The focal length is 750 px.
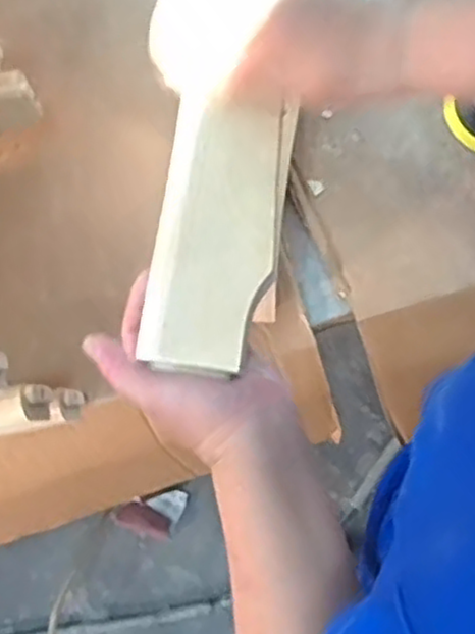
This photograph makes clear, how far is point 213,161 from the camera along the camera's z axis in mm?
444

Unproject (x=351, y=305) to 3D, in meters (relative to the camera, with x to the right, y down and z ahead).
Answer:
(0.114, -0.013, 0.744)

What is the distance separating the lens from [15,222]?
2.628 feet

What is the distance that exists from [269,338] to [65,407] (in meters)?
0.20

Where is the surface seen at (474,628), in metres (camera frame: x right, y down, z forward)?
(0.070, 0.090, 0.222)

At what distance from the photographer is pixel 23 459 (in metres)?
0.77

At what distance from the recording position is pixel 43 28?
86.7 cm

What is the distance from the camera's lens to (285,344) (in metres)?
0.75

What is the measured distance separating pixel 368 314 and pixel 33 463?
366mm

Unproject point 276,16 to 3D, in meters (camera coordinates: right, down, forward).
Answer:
(0.024, -0.181, 0.439)

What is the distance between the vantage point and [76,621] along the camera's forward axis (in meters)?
1.36

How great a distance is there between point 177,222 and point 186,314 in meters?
0.06

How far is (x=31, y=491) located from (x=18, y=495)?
1.3 cm

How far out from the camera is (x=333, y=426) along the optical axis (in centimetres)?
89.8

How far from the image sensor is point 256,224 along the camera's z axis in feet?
1.46

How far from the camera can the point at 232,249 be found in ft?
1.44

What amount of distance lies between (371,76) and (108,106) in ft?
1.51
